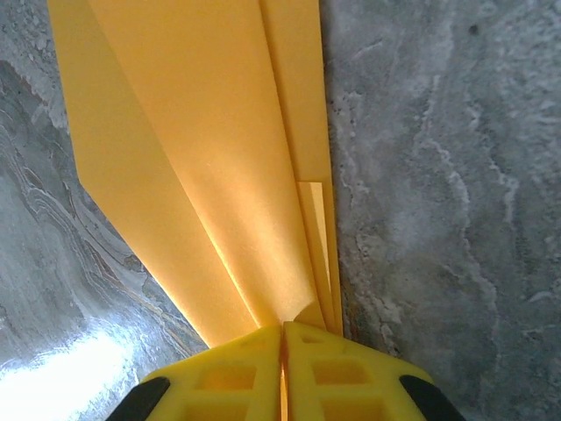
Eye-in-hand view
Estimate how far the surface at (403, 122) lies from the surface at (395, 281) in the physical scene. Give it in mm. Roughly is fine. approximately 34 millimetres
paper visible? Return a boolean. true
